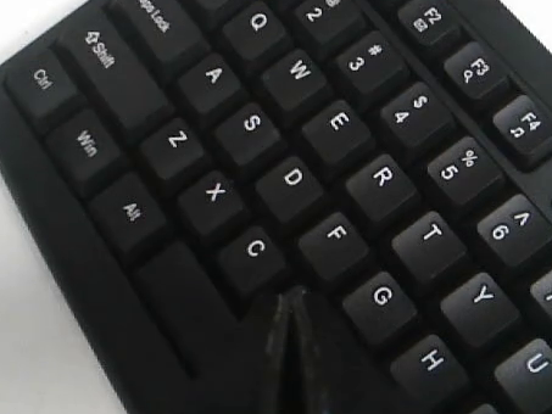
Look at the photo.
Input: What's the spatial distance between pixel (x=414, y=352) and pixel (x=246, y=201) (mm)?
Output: 57 mm
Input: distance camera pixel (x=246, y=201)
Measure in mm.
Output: 160 mm
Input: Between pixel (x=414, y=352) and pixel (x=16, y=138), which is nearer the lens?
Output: Pixel (x=414, y=352)
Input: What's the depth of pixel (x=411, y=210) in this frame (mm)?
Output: 154 mm
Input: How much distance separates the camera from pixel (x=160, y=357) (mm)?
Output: 158 mm
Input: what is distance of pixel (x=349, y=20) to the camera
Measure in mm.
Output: 165 mm
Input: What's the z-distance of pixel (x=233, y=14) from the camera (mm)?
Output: 172 mm
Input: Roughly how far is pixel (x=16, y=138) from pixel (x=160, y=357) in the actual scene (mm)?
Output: 77 mm
